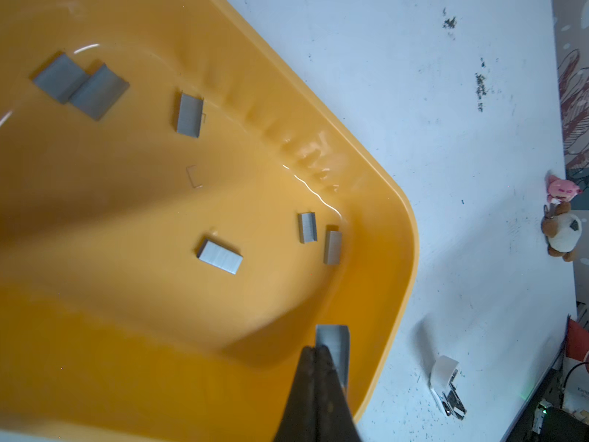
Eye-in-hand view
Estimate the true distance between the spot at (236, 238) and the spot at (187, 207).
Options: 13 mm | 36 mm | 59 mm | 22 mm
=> 36 mm
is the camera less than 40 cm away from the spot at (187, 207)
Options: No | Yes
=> Yes
